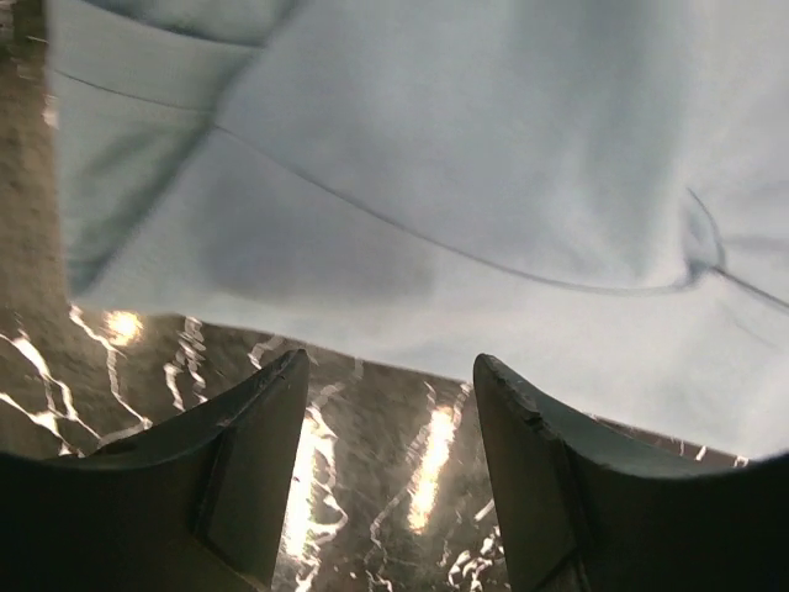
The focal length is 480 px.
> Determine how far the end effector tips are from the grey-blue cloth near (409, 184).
7.3cm
